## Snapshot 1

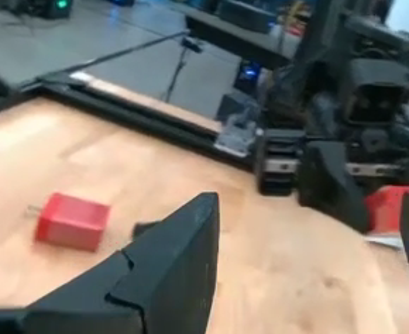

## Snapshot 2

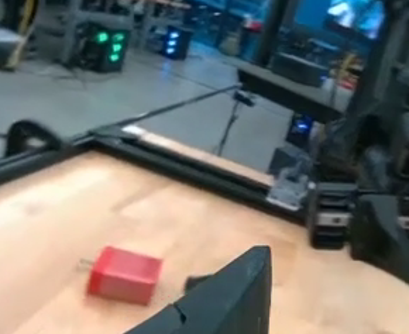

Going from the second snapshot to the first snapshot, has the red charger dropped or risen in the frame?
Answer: risen
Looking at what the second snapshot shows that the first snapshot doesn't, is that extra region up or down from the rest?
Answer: up
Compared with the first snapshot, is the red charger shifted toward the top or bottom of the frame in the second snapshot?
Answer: bottom
